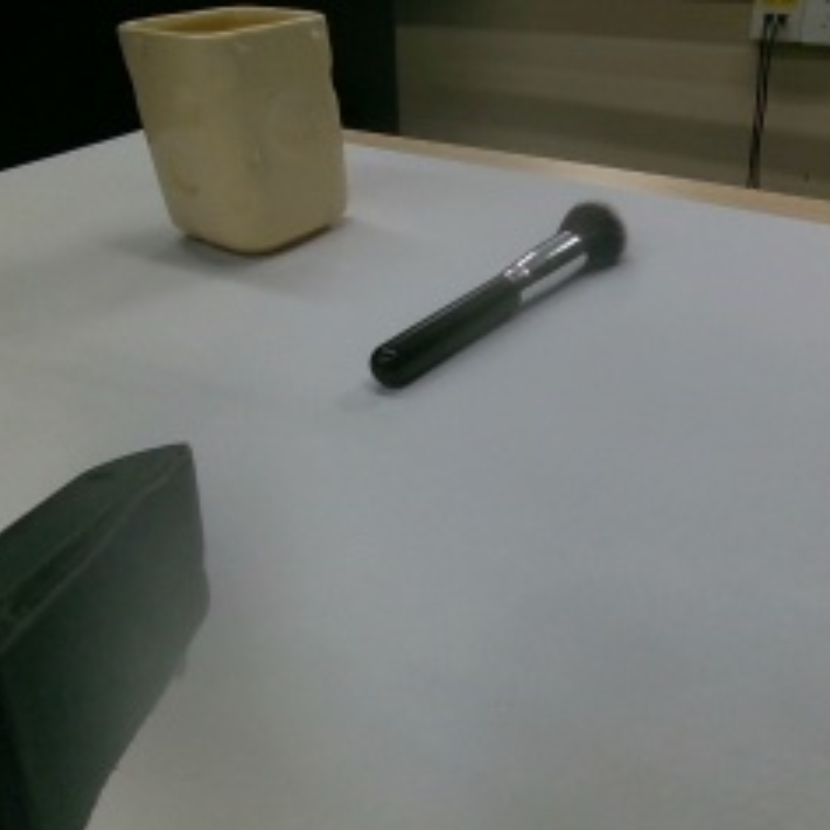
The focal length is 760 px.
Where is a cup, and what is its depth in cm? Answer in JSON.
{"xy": [229, 64], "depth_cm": 34.6}
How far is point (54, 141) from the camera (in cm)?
89.2
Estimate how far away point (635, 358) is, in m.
0.307
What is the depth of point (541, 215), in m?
0.440
